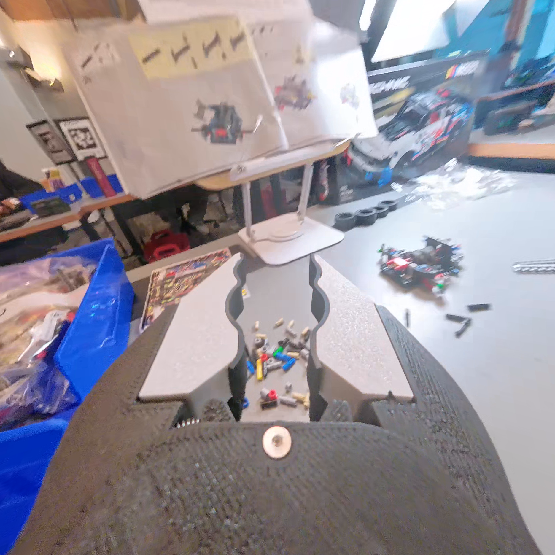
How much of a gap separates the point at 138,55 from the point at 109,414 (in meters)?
0.438

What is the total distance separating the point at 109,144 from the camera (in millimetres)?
330

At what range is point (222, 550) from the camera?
1.47 inches

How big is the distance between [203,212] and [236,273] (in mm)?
2276

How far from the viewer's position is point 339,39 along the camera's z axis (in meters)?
0.449

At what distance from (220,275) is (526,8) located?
6.115 meters

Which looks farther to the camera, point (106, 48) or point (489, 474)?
point (106, 48)

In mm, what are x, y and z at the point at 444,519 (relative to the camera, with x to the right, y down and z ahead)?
(28, 41, 40)

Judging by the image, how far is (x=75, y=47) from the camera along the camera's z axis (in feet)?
0.982

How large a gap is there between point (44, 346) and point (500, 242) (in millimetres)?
581

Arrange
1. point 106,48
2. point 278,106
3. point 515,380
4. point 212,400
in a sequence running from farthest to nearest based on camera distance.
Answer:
1. point 278,106
2. point 106,48
3. point 515,380
4. point 212,400

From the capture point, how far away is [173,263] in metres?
0.515

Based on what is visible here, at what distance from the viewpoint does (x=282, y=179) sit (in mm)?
2372

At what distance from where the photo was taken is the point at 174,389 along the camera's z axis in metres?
0.064

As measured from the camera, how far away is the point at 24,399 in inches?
7.27

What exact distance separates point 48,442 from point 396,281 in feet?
1.198

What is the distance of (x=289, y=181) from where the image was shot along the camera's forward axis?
2.477 m

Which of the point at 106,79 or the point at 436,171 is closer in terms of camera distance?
the point at 106,79

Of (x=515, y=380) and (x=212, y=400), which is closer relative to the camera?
(x=212, y=400)

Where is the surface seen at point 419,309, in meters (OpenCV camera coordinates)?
(0.171, 0.038, 0.286)

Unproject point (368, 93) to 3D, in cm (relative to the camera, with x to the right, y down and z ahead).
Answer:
(19.0, -38.6, 50.2)

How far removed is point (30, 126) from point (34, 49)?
4609mm

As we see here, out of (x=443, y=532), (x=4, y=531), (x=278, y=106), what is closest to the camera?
(x=443, y=532)
